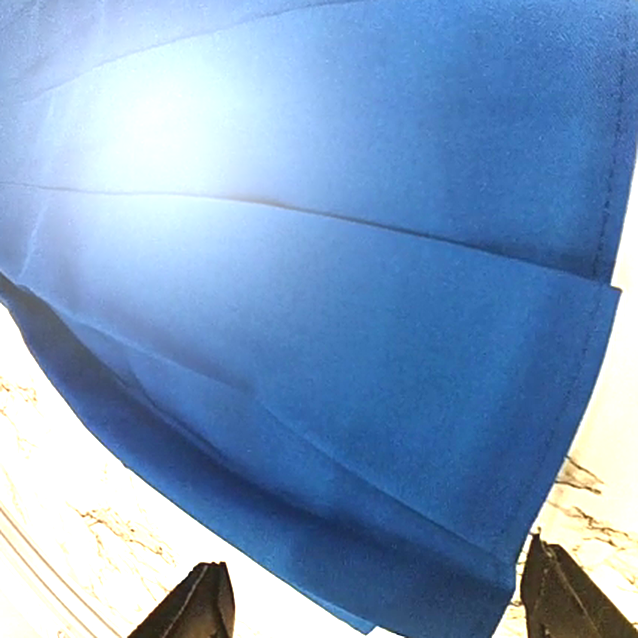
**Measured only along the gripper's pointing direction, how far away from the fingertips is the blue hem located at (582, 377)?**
46 mm forward.

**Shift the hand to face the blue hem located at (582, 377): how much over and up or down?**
It needs 57 mm right and 21 mm up.

